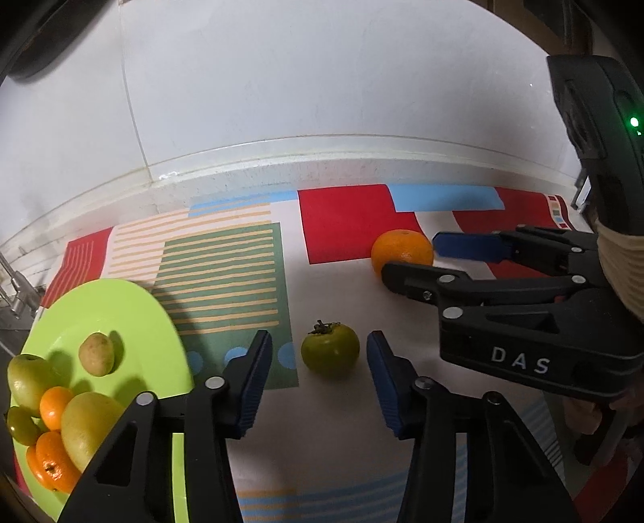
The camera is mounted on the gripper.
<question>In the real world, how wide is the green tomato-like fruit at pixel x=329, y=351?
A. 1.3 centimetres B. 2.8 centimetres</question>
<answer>B</answer>
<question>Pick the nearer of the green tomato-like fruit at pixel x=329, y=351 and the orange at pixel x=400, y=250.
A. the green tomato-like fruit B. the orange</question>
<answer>A</answer>
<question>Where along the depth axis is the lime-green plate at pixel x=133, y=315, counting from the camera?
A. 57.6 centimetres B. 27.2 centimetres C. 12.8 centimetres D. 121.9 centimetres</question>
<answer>C</answer>
